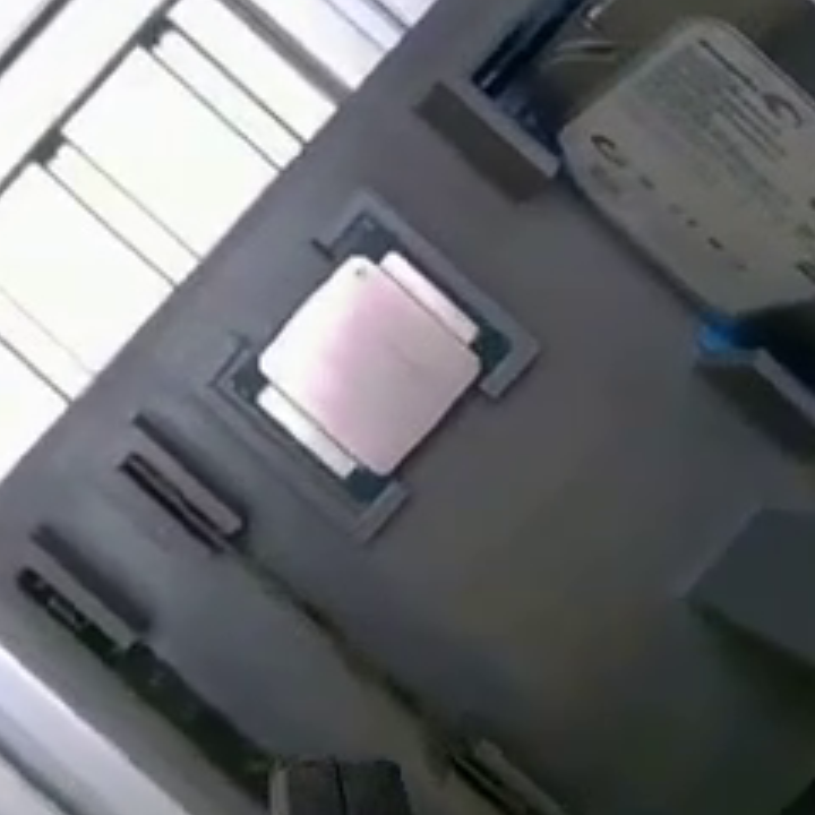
If you traced a finger across the picture starting from its right side, would it hit the ram after the silver processor? -> yes
If the hand sits mid-frame, which side of it, left or right, has less room to spare because of the ram? -> left
A curtain is raised over the photo from its bottom edge. Which of the silver processor or the ram gets covered first? -> the ram
